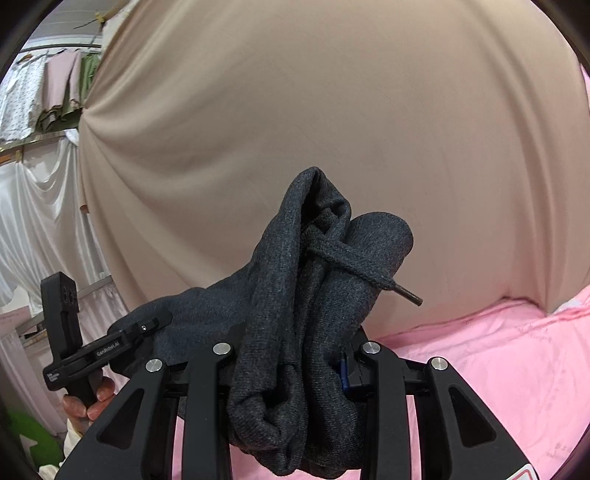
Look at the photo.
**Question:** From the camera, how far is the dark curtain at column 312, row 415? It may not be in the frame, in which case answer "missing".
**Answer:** missing

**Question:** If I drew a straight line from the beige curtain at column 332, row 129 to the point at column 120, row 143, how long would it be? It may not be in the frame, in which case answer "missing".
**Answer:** 53.7 centimetres

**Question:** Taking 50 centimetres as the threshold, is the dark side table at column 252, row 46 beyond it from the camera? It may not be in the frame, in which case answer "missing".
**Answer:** missing

